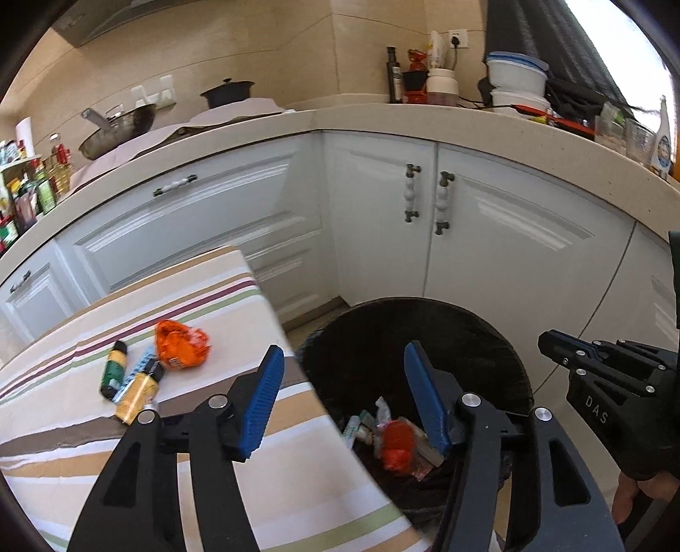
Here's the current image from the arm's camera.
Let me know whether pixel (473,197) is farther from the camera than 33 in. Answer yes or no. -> no
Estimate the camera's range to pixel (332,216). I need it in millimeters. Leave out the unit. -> 806
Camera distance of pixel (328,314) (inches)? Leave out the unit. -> 41
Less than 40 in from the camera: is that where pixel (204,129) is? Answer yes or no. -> yes
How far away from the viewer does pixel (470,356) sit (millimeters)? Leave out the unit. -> 321
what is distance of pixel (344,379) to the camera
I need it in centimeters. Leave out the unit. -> 36
